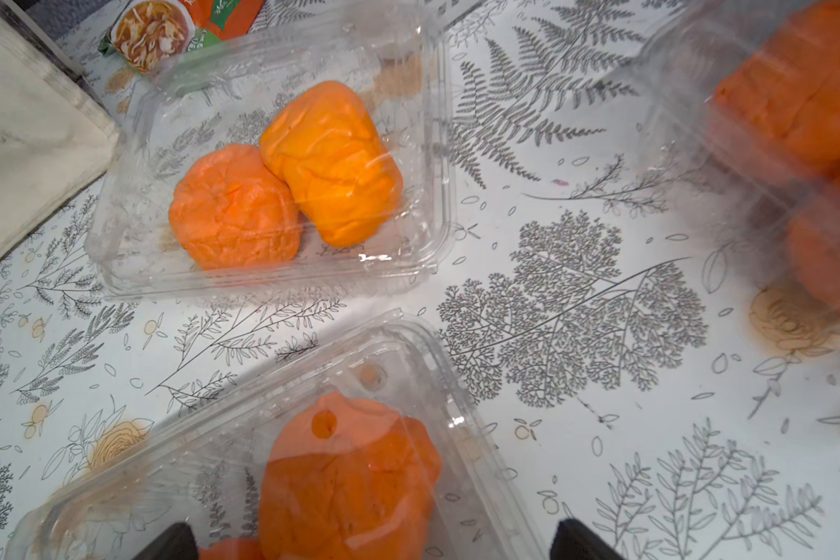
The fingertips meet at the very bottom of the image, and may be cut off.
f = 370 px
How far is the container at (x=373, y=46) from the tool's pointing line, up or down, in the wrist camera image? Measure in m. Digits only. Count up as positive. 0.14
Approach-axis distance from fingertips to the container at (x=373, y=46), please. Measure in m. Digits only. 0.26
